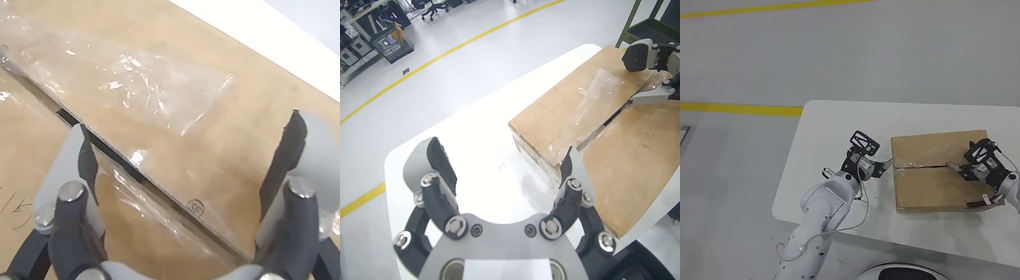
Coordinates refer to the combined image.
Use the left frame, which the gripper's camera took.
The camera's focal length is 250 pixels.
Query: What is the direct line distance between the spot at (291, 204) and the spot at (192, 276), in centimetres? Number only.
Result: 7.8
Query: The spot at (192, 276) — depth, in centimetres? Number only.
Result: 12.9
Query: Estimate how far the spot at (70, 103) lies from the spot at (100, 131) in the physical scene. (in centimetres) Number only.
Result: 3.0
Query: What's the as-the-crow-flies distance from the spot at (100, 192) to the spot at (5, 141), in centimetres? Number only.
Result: 7.0
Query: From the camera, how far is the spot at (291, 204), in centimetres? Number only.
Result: 7.6
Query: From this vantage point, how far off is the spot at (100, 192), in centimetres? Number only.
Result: 14.4
